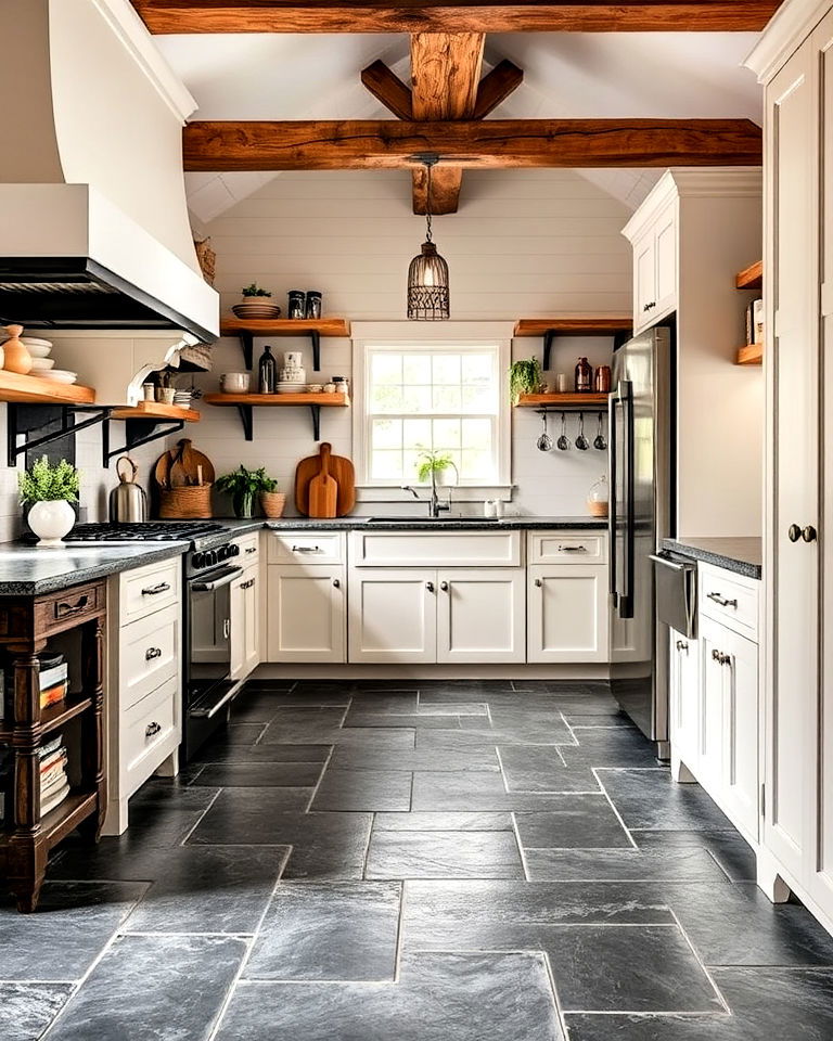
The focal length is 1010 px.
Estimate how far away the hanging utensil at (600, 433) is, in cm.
623.4
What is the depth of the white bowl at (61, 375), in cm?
377.9
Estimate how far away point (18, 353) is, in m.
3.391
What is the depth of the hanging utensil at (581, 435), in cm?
621.1
